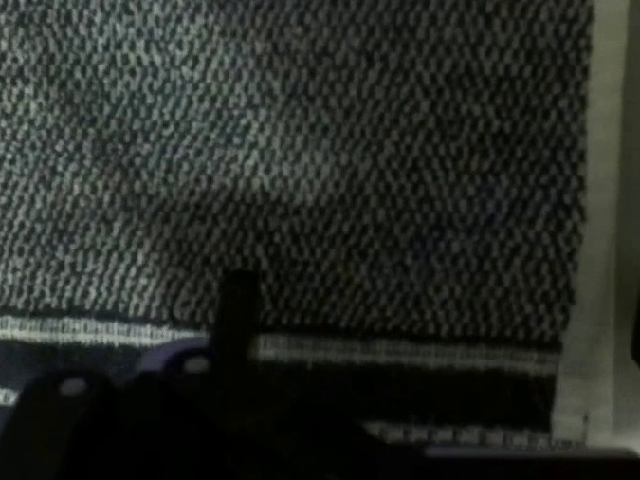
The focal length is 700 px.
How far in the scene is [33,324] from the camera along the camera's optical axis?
19.2cm

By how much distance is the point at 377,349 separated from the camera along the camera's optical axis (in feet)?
0.58

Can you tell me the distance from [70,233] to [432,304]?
0.10m

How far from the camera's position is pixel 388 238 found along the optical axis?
172mm

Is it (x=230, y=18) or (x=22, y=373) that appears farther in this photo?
(x=22, y=373)

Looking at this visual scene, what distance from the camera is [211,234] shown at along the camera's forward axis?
0.18 metres

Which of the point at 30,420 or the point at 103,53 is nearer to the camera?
the point at 30,420

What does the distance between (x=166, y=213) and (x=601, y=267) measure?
10.9cm

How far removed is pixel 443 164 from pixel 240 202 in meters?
0.05

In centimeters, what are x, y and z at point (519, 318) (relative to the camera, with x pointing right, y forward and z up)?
(4.8, 16.9, -1.9)

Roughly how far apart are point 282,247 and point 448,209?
0.141 ft

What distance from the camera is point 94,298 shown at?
0.19 metres

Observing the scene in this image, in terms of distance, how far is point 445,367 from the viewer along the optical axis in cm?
17.4

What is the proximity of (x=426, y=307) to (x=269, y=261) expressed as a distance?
4.1cm

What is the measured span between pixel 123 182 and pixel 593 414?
0.13 metres

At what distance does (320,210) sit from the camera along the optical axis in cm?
17.5

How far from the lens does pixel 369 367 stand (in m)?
0.18

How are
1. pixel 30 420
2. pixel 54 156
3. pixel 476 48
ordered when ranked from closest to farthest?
pixel 30 420 < pixel 476 48 < pixel 54 156

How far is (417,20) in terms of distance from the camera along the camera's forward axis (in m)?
0.17

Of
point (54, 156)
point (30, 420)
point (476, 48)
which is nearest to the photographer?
point (30, 420)

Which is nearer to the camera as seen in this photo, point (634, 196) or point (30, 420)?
point (30, 420)

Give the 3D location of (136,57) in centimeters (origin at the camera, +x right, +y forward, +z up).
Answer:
(-4.8, 17.9, 4.7)

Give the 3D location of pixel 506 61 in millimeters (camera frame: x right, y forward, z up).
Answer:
(44, 163, 42)
